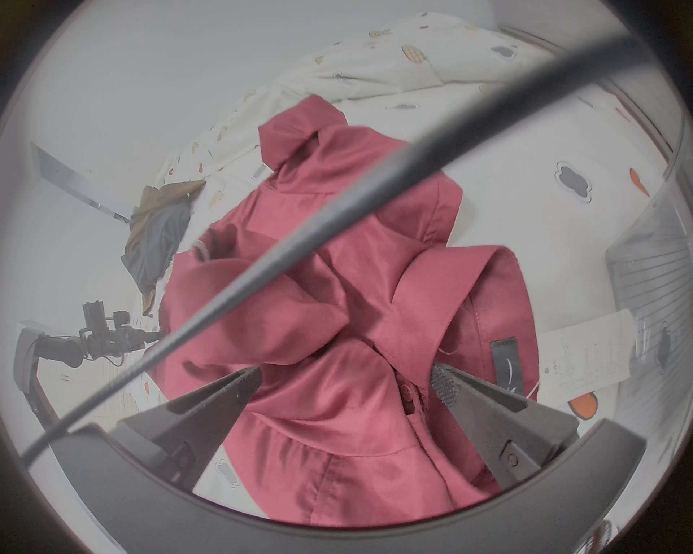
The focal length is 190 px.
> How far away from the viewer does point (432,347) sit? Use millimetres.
about 85 mm
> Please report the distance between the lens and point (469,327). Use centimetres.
about 9.7 cm
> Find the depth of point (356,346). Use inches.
about 4.9 in
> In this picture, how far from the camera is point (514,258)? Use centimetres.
about 9.4 cm
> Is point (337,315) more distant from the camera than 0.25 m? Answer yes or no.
no
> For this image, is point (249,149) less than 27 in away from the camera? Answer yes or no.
yes
